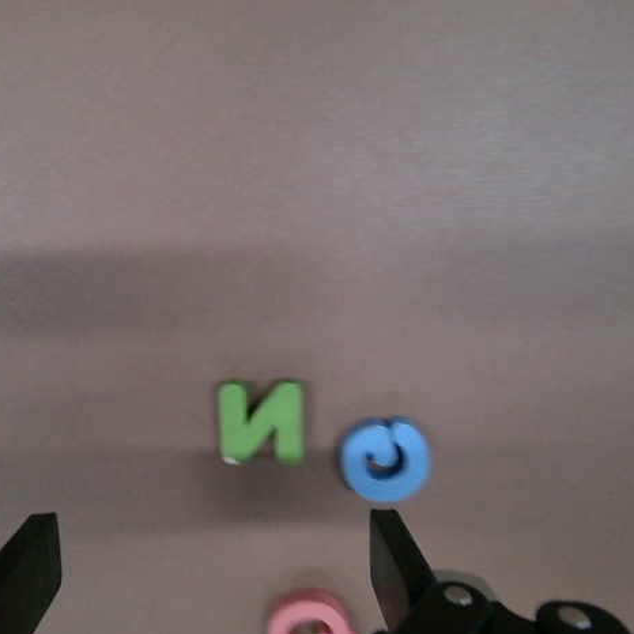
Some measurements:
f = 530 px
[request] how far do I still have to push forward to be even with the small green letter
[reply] 2.9cm.
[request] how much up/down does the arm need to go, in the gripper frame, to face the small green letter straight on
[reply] Up: 2.5cm.
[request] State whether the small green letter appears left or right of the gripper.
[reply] Right.
